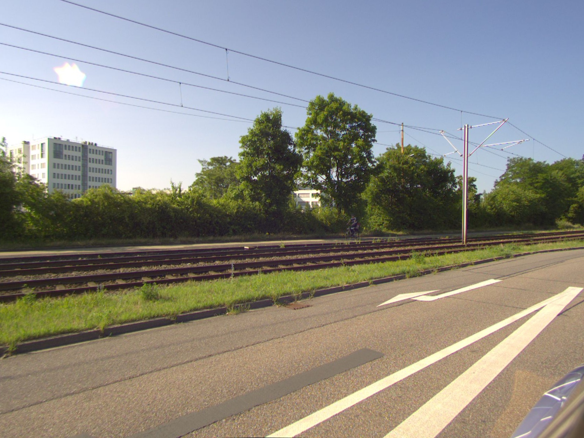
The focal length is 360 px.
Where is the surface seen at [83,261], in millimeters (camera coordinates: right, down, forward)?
(-6993, 1381, 11704)

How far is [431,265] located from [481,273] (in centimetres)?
129

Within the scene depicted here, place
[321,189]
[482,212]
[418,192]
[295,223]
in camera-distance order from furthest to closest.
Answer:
[482,212]
[418,192]
[321,189]
[295,223]

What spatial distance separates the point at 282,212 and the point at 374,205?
15303 mm

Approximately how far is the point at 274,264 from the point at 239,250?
3.60 meters

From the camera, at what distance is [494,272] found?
35.4 feet

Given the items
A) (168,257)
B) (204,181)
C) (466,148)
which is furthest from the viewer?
(204,181)

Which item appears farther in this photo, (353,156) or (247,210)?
(353,156)

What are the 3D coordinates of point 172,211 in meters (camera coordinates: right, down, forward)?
(-7.32, -0.46, 21.68)

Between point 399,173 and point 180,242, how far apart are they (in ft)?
75.1

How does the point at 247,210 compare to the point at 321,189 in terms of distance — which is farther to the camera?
the point at 321,189

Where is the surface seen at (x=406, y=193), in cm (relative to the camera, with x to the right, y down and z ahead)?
(1196, -262, 3908)

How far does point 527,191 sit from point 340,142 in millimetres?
45104

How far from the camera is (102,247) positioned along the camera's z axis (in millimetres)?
18035

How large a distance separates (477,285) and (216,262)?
312 inches

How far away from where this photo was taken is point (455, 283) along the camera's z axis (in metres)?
8.93

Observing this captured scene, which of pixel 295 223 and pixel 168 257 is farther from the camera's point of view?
pixel 295 223

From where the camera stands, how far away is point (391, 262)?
11.6 m

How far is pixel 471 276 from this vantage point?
10.1m

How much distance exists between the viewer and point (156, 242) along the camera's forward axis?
2006 centimetres

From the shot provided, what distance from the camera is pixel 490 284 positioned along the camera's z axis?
348 inches

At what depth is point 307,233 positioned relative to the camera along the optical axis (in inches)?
1152

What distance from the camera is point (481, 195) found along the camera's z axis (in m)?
49.8
